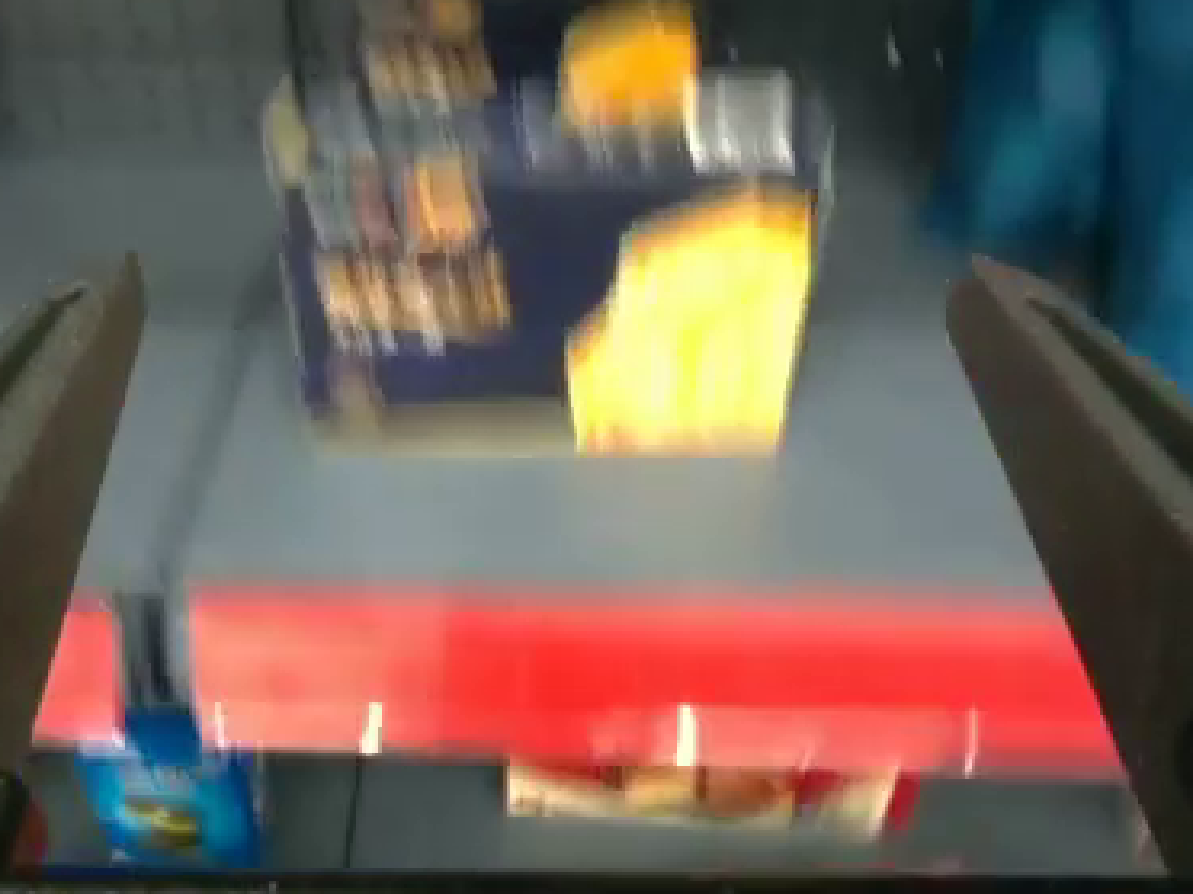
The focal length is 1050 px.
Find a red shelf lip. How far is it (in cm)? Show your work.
Location: (723, 680)
Edges: (651, 762), (656, 595)
Apparent size = √((656 - 651)² + (762 - 595)²) = 167 px
True size ≈ 4.9 cm
Distance from the camera = focal length · true size / apparent size = 1050 · 4.9 / 167 = 30.8 cm
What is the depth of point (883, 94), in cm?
57.7
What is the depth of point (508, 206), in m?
0.345
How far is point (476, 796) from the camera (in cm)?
66.7
